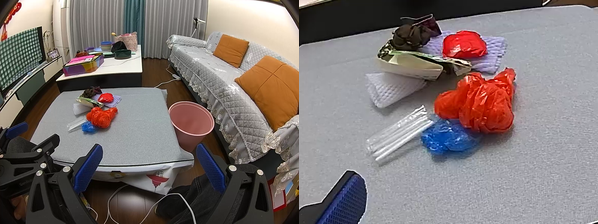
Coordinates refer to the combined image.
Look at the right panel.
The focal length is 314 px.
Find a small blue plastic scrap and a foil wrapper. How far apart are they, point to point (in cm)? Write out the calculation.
Small blue plastic scrap: at (450, 139), depth ≈ 38.0 cm
Foil wrapper: at (414, 64), depth ≈ 42.8 cm
Offset across the image ≈ 11.1 cm
Depth offset = 42.8 - 38.0 = 4.8 cm
Distance = sqrt(offset across the image^2 + depth offset^2) = sqrt(11.1^2 + 4.8^2) = 12.1 cm
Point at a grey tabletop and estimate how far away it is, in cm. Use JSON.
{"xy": [539, 162], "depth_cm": 37.5}
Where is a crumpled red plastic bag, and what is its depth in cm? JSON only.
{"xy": [480, 103], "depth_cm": 36.9}
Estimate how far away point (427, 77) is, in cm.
46.1
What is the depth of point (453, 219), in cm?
32.6
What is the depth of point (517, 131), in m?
0.412
